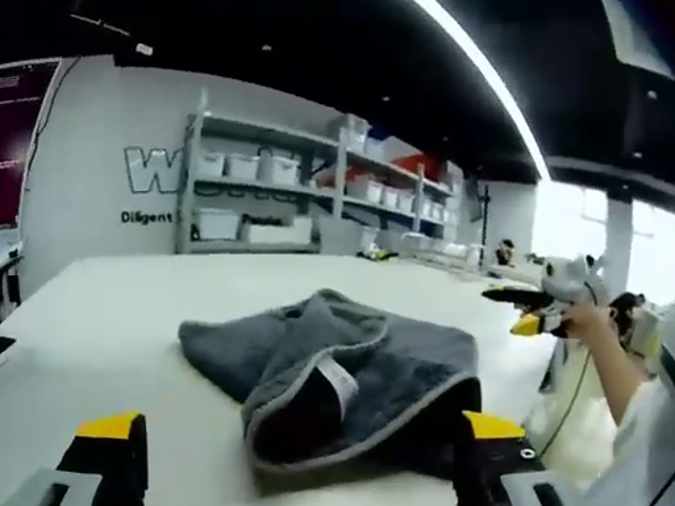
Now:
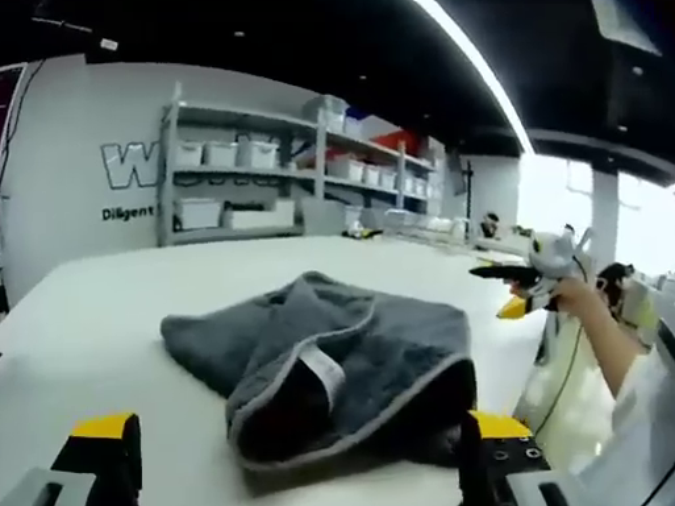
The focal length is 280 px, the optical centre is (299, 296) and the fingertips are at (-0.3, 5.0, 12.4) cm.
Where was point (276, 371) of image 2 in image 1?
[294, 377]
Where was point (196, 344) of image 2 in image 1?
[213, 350]
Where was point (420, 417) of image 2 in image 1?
[426, 430]
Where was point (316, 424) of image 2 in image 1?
[327, 432]
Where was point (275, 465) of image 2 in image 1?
[286, 468]
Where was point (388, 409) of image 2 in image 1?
[397, 420]
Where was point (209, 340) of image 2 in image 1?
[226, 348]
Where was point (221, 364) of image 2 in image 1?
[236, 371]
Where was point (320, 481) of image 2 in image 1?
[328, 486]
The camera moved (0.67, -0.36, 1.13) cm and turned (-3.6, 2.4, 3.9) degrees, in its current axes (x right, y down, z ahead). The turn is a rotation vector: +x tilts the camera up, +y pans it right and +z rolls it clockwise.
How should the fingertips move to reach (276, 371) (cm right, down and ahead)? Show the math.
In image 1: (294, 377)
Lens distortion: too large to triangulate
Depth by eye ≈ 14.7 cm
Right of the camera = (x - centre x) * depth / focal length = (276 - 299) * 14.7 / 280 = -1.2 cm
Down from the camera = (y - centre y) * depth / focal length = (371 - 296) * 14.7 / 280 = 3.9 cm
From the fingertips = (right, down, depth) - fingertips = (-1.2, 3.9, 14.7) - (-0.3, 5.0, 12.4) = (-0.9, -1.1, 2.3) cm
Would the fingertips close on that exact spot? no
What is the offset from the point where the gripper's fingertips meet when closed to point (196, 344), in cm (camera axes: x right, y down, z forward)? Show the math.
In image 1: (213, 350)
Lens distortion: small
With the camera's turn undone = (213, 350) rotated by (3.6, -2.4, -3.9) degrees = (204, 339)
Parallax in x = 204 - 196 = 8 px, too small to triangulate
Depth by eye ≈ 27.3 cm
Right of the camera ≈ -10.7 cm
Down from the camera ≈ 5.0 cm
From the fingertips = (right, down, depth) - fingertips = (-10.7, 5.0, 27.3) - (-0.3, 5.0, 12.4) = (-10.4, 0.0, 14.9) cm
Would the fingertips close on that exact spot? no
